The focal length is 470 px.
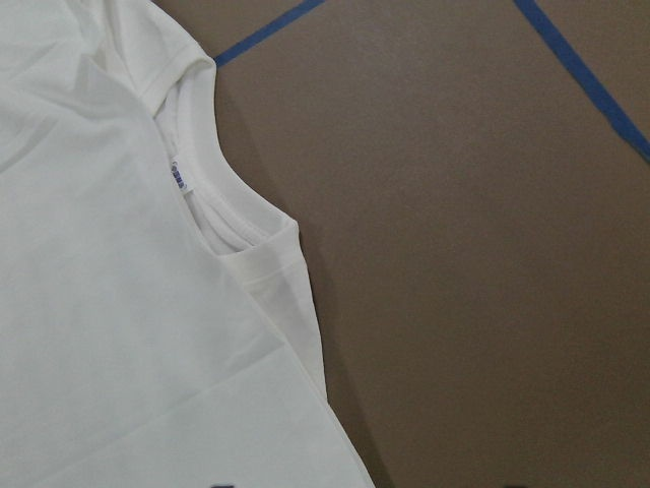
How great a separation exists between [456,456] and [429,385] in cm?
3.6

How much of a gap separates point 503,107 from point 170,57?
0.792 feet

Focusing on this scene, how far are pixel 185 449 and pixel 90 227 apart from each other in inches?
6.51

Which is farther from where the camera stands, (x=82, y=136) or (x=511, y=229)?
(x=82, y=136)

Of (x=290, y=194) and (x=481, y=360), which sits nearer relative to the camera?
(x=481, y=360)

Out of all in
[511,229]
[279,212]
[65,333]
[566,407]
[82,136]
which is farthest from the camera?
[82,136]

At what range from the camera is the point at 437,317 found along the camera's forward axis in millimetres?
255

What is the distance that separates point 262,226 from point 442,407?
148 millimetres

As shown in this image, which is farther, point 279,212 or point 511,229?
point 279,212

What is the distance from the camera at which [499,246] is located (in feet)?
0.839

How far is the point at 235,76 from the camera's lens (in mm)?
334

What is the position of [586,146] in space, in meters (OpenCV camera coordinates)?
(0.142, -0.052, 0.256)

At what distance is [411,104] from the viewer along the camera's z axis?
0.954 feet

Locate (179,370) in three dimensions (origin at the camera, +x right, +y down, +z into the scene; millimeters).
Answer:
(-90, 78, 287)

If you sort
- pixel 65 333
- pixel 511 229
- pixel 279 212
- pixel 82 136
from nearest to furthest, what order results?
pixel 511 229 < pixel 279 212 < pixel 65 333 < pixel 82 136

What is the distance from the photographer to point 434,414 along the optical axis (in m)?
0.244

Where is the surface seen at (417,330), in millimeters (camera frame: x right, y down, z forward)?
(50, 48, 256)

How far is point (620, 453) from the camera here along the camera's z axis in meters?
0.217

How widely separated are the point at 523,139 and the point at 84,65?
1.102ft

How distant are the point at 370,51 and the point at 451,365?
20.3cm

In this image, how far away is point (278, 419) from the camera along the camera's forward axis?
263 mm

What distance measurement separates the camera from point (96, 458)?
0.944 ft

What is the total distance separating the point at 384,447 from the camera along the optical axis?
0.809ft
